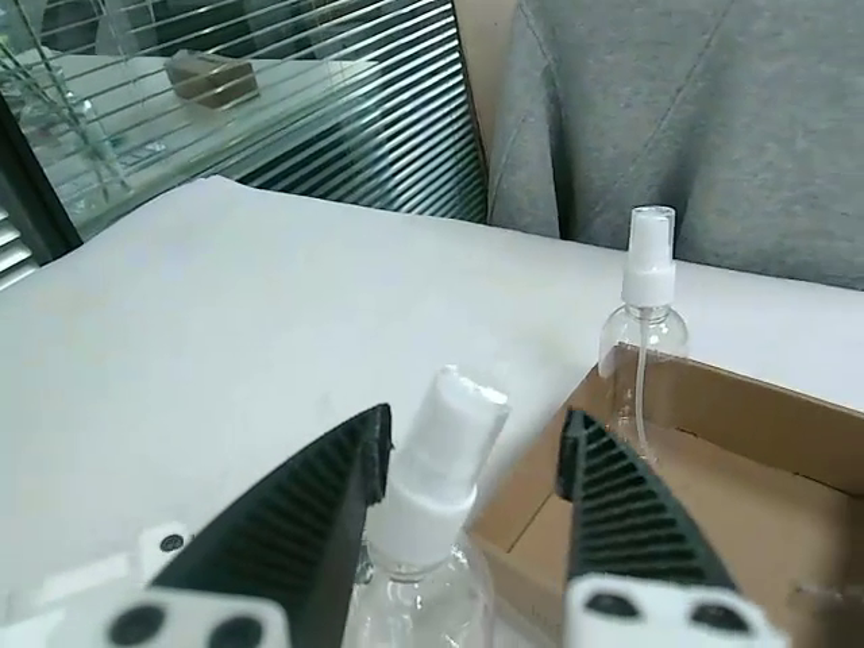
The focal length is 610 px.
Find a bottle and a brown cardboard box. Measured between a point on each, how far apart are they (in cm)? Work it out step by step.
Bottle: pixel (645, 334), depth ~ 27.0 cm
Brown cardboard box: pixel (760, 459), depth ~ 31.7 cm
Gap across the image ~ 9.9 cm
Depth gap = 31.7 - 27.0 = 4.7 cm
Distance = sqrt(gap across the image**2 + depth gap**2) = sqrt(9.9**2 + 4.7**2) = 11.0 cm
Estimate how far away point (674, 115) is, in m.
0.431
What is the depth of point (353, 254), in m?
0.546
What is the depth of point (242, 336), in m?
0.473
